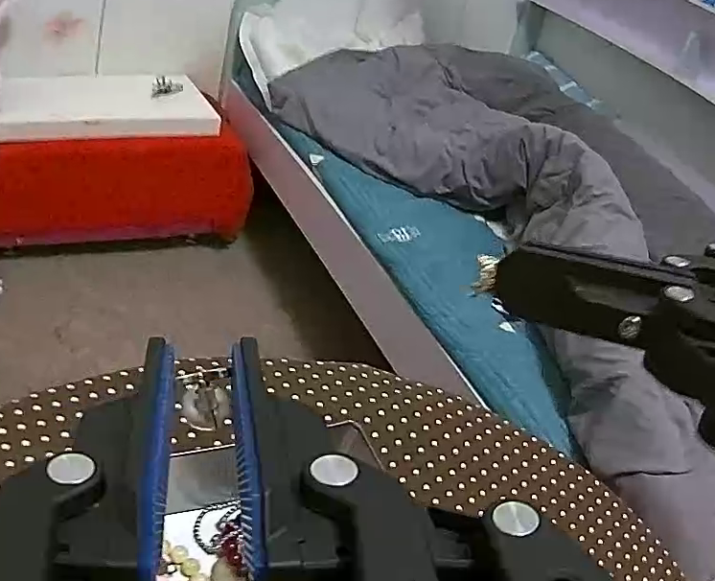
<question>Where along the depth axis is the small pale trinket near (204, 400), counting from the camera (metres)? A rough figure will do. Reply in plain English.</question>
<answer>The small pale trinket near (204, 400) has a depth from the camera of 0.4 m.</answer>
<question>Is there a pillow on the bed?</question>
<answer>Yes, at the far end.</answer>
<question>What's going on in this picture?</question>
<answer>A black gripper with blue-lined jaws is over a brown polka-dot surface holding a tray of beads, with another black arm to the right and a bed and a red bench-like piece behind.</answer>
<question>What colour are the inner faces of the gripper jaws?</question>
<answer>Blue</answer>
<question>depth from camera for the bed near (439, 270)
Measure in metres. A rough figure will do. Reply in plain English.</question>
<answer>The bed near (439, 270) has a depth from the camera of 1.1 m.</answer>
